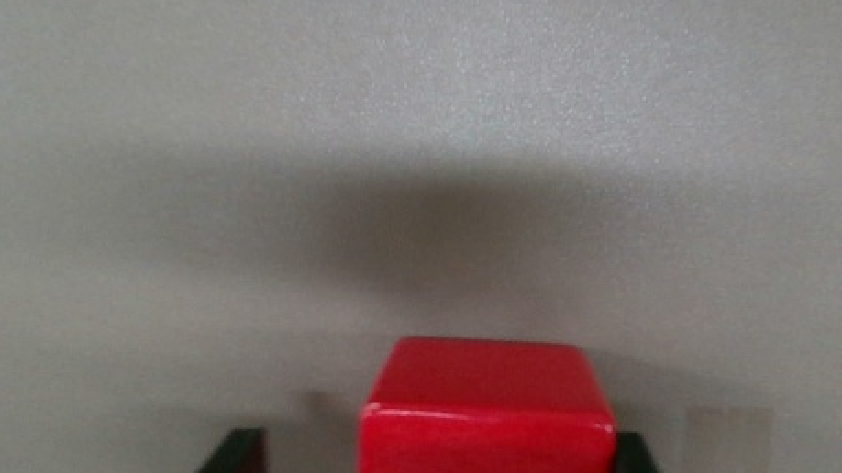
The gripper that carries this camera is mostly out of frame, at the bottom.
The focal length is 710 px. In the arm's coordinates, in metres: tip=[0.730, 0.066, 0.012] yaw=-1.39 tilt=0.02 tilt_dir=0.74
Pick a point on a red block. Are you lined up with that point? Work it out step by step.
Red block: at (485, 433)
Going straight down, the gripper lands at: (436, 458)
Offset right in the image ≈ 0.011 m
Offset up in the image ≈ 0.016 m
Image right, in the arm's axes = (cos(yaw), sin(yaw)) = (cos(-1.39), sin(-1.39)) = (0.180, -0.984)
Image up, in the arm's axes = (-sin(yaw), cos(yaw)) = (0.984, 0.180)
Move = offset right × image right + offset up × image up = 0.011 × (0.180, -0.984) + 0.016 × (0.984, 0.180) = (0.018, -0.008) m
New position = tip + move = (0.730, 0.066) + (0.018, -0.008) = (0.748, 0.058) m
Length of the move = √(0.018² + (-0.008)²) = 0.01970 m
Lined up (within 0.02 m)? 0.01970 < 0.02, so yes
